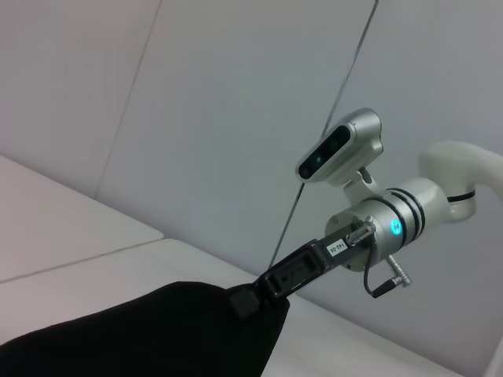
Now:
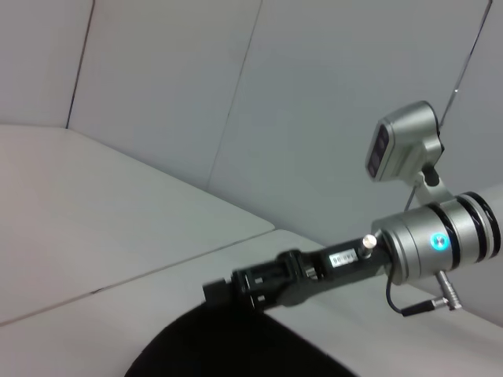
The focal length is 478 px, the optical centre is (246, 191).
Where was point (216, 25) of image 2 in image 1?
[111, 31]
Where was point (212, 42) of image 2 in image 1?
[107, 47]
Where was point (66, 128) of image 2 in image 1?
out of view
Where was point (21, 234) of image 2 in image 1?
out of view
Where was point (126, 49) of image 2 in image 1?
[13, 47]
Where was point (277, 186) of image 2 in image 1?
[168, 195]
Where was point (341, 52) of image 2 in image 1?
[233, 68]
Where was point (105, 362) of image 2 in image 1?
out of view
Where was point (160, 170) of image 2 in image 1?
[46, 176]
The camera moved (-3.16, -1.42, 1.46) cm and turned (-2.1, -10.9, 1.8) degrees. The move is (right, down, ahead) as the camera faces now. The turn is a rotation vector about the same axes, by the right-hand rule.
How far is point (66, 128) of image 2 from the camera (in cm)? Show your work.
Same point in image 1: out of view, so can't triangulate
Depth ≈ 111.3 cm
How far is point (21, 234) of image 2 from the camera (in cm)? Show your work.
Same point in image 1: out of view, so can't triangulate
Depth ≈ 55.8 cm
